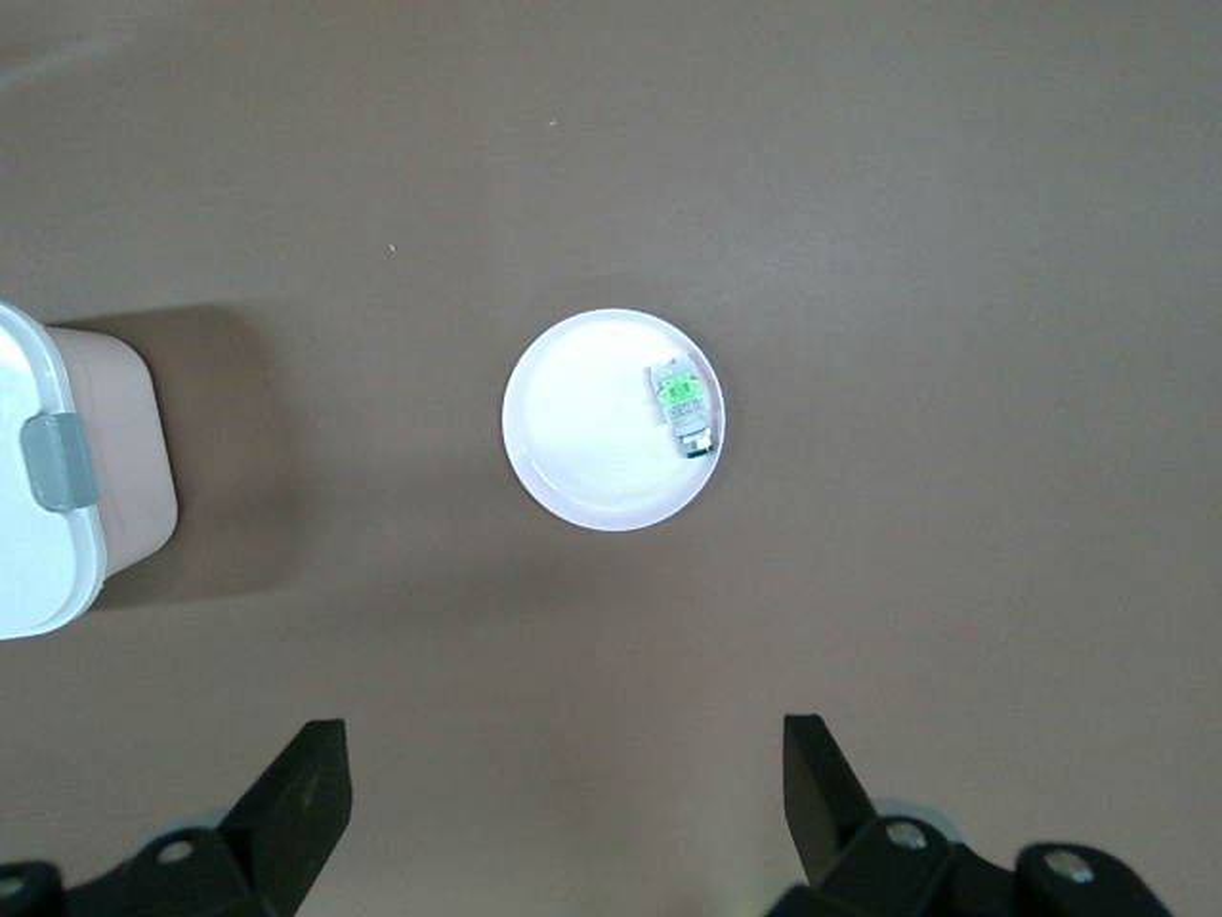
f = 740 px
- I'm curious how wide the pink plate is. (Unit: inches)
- 7.2 inches.
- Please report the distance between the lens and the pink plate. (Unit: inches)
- 24.8 inches.
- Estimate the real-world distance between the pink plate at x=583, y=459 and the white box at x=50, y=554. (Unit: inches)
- 15.2 inches.
